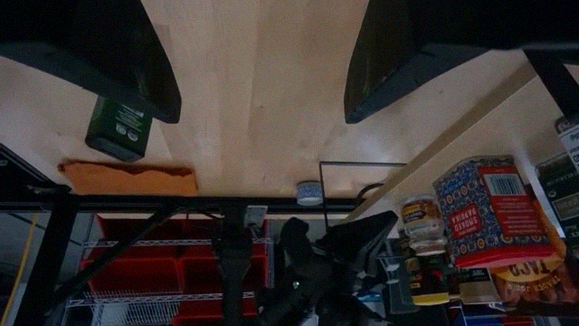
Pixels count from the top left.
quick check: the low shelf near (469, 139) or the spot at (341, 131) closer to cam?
The low shelf near (469, 139), I think.
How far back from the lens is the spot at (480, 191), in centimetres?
23.6 cm or so.
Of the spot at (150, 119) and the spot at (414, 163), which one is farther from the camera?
The spot at (150, 119), by depth.
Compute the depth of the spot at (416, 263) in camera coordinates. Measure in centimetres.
It's about 42.6 cm away.
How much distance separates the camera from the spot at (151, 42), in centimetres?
Maybe 8.9 cm.
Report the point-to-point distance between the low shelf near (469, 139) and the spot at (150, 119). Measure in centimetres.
Estimated: 35.4 cm.
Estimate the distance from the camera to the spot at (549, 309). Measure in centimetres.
Somewhere near 28.6 cm.
